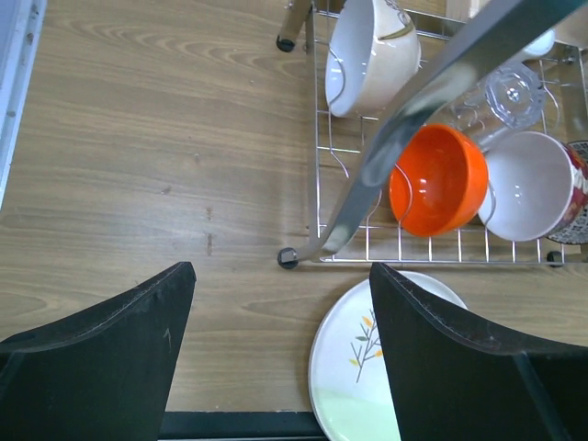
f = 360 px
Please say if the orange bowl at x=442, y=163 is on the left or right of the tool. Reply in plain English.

Should be right.

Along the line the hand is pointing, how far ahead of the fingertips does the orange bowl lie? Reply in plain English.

The orange bowl: 20.4 centimeters.

